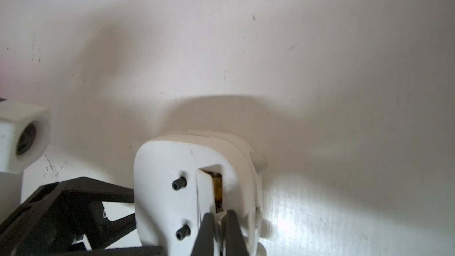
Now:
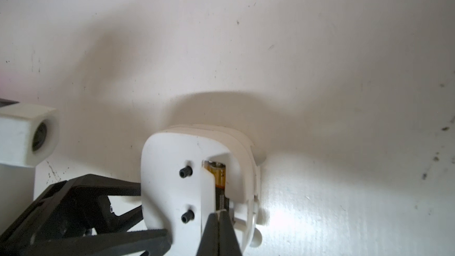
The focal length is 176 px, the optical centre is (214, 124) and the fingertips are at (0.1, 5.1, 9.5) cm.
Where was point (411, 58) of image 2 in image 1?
out of view
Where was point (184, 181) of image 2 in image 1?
[178, 194]
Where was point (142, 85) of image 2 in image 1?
[144, 81]
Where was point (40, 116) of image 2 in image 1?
[26, 118]
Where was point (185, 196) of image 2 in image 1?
[179, 210]
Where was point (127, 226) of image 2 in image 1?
[121, 233]
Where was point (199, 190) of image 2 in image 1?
[195, 203]
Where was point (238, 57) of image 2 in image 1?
[252, 57]
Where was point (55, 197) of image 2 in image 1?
[44, 201]
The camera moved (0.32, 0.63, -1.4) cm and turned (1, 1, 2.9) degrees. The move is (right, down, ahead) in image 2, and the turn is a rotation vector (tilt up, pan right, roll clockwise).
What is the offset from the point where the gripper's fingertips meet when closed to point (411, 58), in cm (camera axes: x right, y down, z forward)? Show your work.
Same point in image 1: out of view, so can't triangulate
Depth ≈ 9.7 cm
Right of the camera ≈ 10.9 cm
Down from the camera ≈ -3.4 cm
From the fingertips = (right, down, depth) − fingertips = (10.9, -3.4, 9.7) − (0.1, 5.1, 9.5) = (10.8, -8.5, 0.2) cm
Would the fingertips close on that exact spot? no
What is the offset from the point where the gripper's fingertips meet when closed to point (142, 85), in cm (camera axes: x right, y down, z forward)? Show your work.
Same point in image 1: (144, 81)
Lens distortion: small
With the camera's turn undone = (144, 81) rotated by (-1, -1, -2.9) degrees = (139, 88)
Parallax in x = 139 − 142 = -3 px, too small to triangulate
Depth ≈ 17.6 cm
Right of the camera ≈ -7.3 cm
Down from the camera ≈ -3.7 cm
From the fingertips = (right, down, depth) − fingertips = (-7.3, -3.7, 17.6) − (0.1, 5.1, 9.5) = (-7.4, -8.8, 8.1) cm
Would the fingertips close on that exact spot? no
